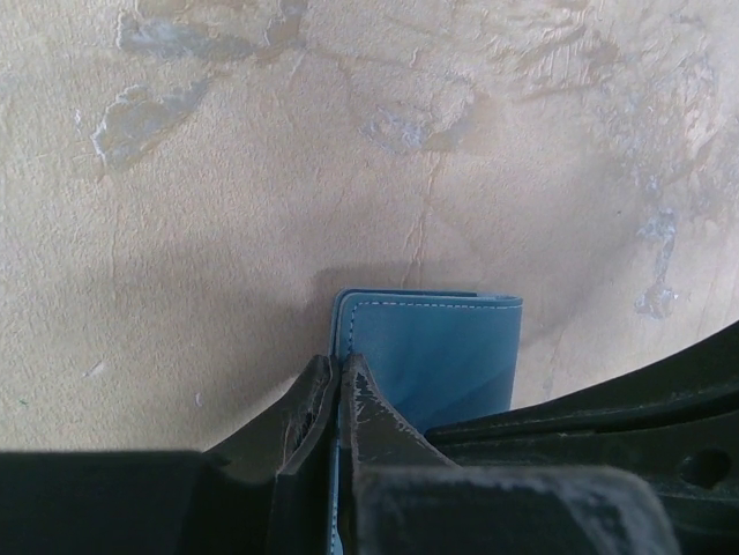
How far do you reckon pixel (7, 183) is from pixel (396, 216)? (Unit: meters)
0.106 meters.
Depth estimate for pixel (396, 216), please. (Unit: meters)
0.166 meters.
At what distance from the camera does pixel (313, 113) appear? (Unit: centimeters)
14.6 centimeters.
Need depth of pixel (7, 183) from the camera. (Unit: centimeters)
11.2 centimeters.
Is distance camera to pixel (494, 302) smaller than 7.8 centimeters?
No.
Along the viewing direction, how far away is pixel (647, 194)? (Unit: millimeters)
233 millimeters.
